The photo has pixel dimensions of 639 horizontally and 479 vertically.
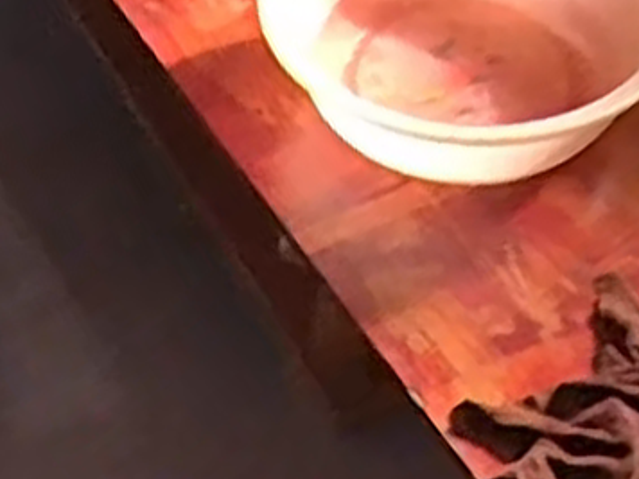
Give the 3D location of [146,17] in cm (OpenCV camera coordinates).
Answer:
(-15.4, -19.6, 117.3)

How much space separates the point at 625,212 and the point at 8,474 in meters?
1.027

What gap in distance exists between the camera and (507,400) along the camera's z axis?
910mm

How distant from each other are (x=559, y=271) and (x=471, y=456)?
17.8 centimetres

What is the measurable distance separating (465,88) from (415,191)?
114mm

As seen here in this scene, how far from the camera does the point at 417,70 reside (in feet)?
3.580

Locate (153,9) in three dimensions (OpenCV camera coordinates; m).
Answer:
(-0.147, -0.202, 1.171)

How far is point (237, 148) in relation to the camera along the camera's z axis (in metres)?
1.062

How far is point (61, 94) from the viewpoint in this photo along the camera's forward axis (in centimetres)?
244.6

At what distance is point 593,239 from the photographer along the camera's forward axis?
994 mm

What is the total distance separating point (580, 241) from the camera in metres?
0.994

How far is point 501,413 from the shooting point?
887mm

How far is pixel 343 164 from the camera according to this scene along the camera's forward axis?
1.036 meters

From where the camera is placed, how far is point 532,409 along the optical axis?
0.895 meters

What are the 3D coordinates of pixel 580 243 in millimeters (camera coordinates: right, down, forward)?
(197, 3, 992)
